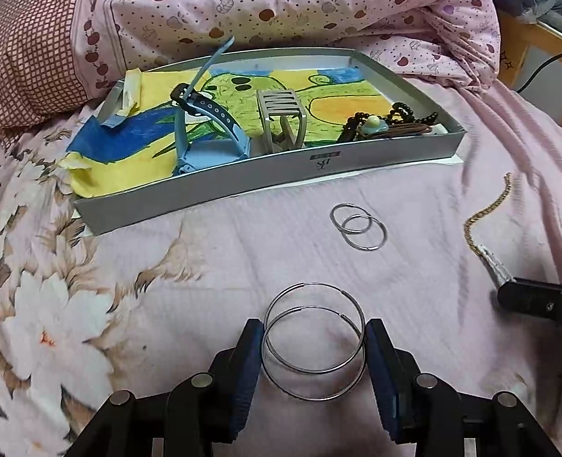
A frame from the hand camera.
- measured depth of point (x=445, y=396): 5.9 cm
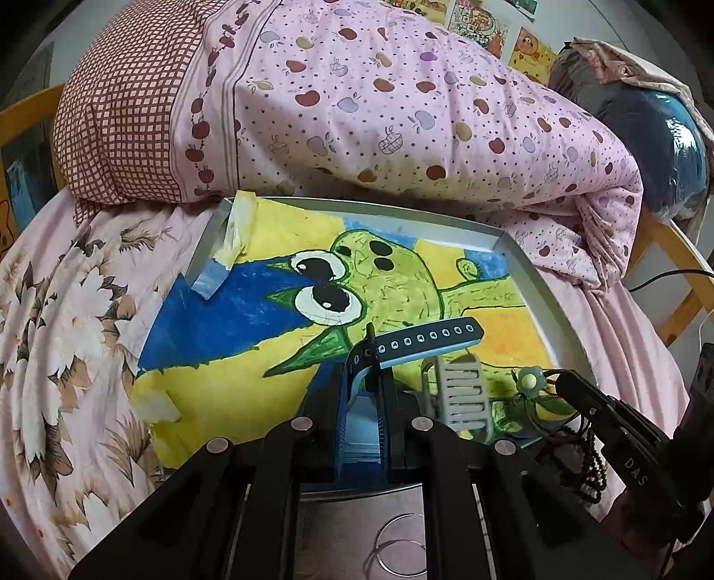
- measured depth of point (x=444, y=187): 25.8 cm
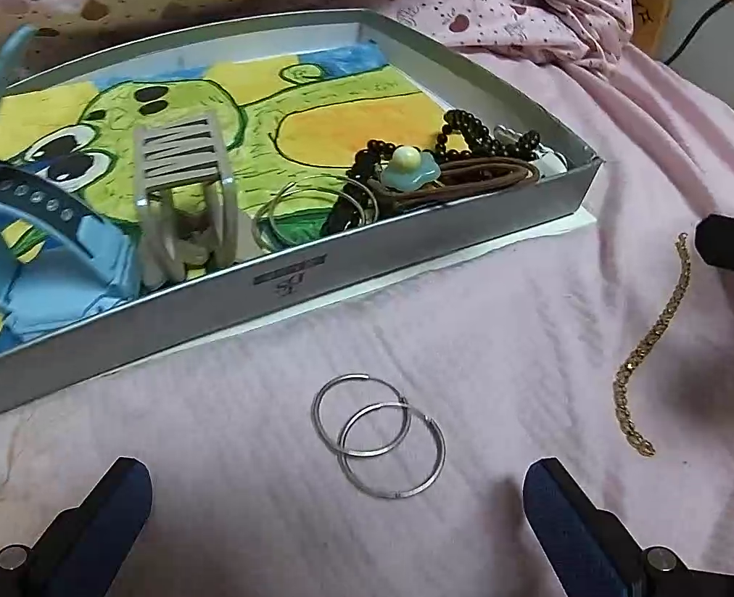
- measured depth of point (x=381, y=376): 13.9 cm
